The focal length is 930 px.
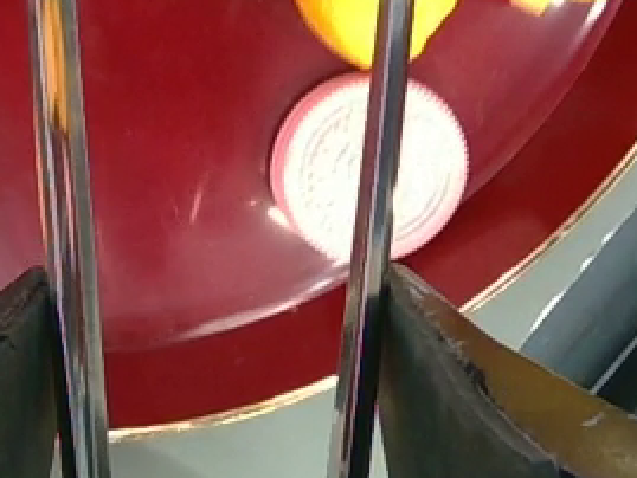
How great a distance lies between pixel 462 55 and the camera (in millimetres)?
215

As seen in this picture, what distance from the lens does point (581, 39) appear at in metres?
0.220

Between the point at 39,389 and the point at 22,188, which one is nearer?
the point at 39,389

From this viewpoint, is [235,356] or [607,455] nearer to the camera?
[607,455]

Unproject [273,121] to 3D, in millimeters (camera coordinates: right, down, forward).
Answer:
(-11, -27, 212)

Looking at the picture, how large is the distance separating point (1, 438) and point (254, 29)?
0.399ft

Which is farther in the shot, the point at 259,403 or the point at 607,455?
the point at 259,403

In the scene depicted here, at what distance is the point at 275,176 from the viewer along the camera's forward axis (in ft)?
0.696

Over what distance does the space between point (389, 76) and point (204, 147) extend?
0.084 metres

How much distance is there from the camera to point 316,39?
0.680 feet

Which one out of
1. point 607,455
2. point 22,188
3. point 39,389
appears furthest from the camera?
point 22,188

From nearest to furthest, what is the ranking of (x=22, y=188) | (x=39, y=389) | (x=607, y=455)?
(x=607, y=455)
(x=39, y=389)
(x=22, y=188)

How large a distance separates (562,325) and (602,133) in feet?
0.238

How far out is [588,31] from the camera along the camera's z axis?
0.220 m

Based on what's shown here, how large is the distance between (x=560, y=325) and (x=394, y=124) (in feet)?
0.494

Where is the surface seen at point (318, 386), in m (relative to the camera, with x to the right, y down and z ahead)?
(0.000, 0.033, 0.210)

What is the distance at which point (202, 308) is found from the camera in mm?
223

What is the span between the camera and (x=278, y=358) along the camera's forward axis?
8.55 inches

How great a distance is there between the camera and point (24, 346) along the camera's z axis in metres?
0.117

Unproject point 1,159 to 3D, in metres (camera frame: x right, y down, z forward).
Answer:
(-0.071, -0.018, 0.201)

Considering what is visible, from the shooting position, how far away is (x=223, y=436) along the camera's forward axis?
0.241 metres

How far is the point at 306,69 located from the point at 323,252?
0.043m
